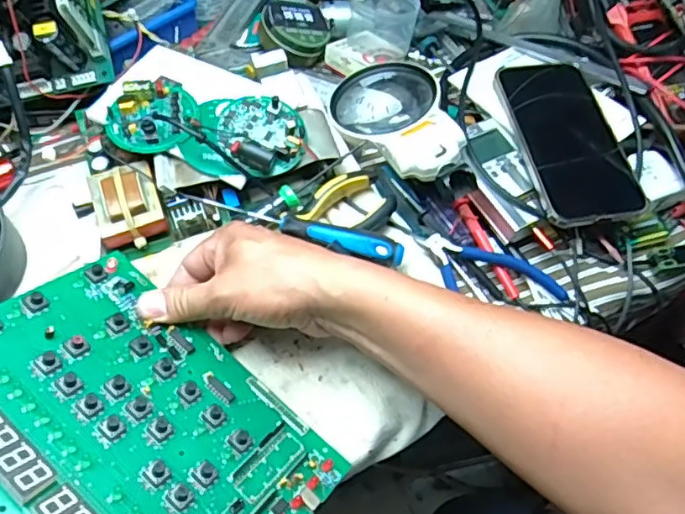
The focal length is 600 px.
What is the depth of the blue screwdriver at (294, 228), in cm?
44.7
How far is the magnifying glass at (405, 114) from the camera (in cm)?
50.8
